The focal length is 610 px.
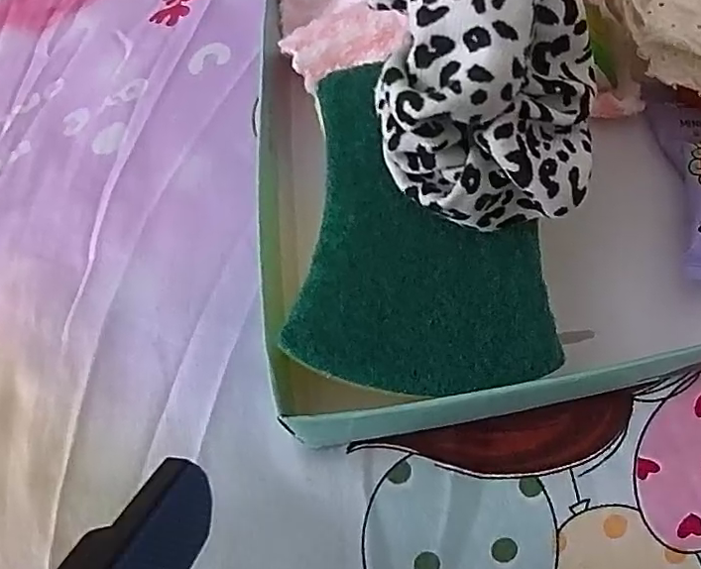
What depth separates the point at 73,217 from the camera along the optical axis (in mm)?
243

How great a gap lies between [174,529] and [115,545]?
1.5 cm

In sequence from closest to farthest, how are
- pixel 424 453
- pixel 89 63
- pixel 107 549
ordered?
pixel 107 549
pixel 424 453
pixel 89 63

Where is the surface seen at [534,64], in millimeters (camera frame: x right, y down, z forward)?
(43, -53, 135)

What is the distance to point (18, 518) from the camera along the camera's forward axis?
7.24 inches

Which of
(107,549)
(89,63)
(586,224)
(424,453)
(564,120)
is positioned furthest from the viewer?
(89,63)

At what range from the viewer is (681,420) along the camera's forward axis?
6.52 inches

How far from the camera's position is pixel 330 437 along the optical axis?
17.2cm

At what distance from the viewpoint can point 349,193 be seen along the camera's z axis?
0.168 metres

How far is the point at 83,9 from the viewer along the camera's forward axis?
0.324 meters

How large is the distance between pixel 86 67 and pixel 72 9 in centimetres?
7.1

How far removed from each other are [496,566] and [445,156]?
0.374ft

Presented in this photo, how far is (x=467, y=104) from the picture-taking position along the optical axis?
12.1 cm

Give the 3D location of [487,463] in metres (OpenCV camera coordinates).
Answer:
(0.040, 0.054, 0.173)

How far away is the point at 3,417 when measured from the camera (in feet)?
0.666

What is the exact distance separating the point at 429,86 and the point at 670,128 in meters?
0.134

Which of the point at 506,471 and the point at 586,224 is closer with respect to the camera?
the point at 506,471

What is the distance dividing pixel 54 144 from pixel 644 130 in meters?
0.267

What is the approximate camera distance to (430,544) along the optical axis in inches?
6.48

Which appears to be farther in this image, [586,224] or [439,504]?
[586,224]

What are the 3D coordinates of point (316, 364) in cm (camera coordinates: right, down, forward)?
(-0.9, 2.1, 16.0)

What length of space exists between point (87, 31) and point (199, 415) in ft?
0.804

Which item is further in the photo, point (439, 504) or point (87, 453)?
point (87, 453)
